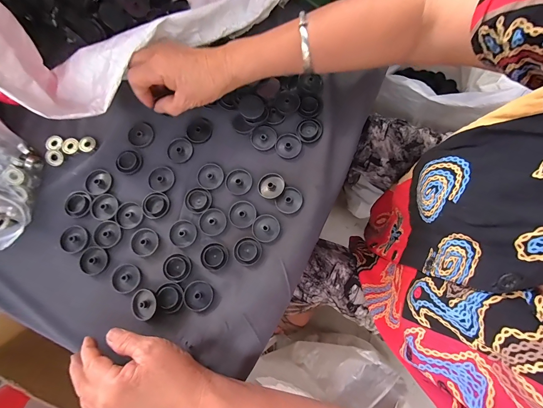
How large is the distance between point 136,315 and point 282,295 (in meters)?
0.168

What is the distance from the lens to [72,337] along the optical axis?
329mm

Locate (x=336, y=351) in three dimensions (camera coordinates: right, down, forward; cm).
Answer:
(14.6, 33.2, 61.1)

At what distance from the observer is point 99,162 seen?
0.379m

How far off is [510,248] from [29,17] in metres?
0.614

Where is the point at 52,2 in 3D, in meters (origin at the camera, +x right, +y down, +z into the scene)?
(-0.303, -0.278, 0.410)

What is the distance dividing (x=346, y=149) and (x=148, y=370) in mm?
321

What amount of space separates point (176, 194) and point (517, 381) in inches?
14.37

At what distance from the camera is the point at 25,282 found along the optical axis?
351 millimetres

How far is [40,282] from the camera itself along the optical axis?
349mm

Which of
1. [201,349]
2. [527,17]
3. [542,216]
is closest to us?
[542,216]

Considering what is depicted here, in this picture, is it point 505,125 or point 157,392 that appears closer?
point 505,125

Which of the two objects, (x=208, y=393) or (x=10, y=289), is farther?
(x=10, y=289)

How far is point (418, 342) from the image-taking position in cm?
25.2

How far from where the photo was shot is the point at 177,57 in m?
0.311

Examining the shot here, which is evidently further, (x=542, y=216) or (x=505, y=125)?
(x=505, y=125)

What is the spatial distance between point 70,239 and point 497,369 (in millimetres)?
446

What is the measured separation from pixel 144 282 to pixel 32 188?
194mm

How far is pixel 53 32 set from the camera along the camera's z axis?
0.422m

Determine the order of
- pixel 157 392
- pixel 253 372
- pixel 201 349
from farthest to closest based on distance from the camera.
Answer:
pixel 253 372
pixel 201 349
pixel 157 392

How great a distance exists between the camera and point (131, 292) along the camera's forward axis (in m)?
0.338

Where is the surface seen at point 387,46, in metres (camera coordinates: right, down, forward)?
(0.120, -0.161, 0.285)

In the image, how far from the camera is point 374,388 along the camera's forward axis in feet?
2.057
